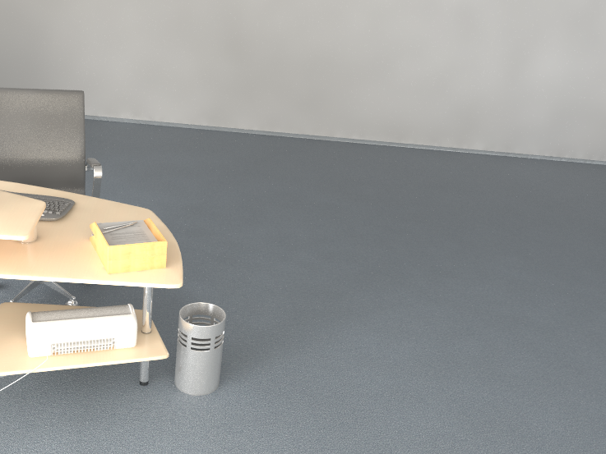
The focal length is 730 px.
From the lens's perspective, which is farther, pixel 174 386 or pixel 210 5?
pixel 210 5

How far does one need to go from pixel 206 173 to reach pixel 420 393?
3.07 m

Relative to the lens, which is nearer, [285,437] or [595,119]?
[285,437]

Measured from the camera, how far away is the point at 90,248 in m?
2.88

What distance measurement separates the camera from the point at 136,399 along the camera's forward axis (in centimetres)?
320

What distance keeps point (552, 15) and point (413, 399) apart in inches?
196

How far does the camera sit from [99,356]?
299cm

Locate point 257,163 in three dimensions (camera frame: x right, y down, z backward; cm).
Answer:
(-40, -55, -637)

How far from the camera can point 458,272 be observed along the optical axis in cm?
485

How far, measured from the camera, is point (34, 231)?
2855mm

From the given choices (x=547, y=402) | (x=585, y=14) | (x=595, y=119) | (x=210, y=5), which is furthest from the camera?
(x=595, y=119)

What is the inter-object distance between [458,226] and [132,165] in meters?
2.65

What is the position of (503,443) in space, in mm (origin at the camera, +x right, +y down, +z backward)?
(893, 967, -3266)

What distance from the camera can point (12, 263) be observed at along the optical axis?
2.68 meters

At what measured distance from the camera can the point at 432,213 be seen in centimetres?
579

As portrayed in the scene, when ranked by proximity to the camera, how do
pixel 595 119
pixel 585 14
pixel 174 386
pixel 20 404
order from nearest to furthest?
pixel 20 404
pixel 174 386
pixel 585 14
pixel 595 119

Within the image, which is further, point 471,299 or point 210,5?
point 210,5

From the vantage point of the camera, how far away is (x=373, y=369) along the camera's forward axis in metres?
3.67

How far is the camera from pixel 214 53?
6.87 m

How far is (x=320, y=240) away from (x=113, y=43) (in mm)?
3093

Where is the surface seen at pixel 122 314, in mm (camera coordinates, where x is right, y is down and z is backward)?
(-754, 367, -3017)

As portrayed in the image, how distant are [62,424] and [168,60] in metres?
4.55

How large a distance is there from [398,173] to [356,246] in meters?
1.78
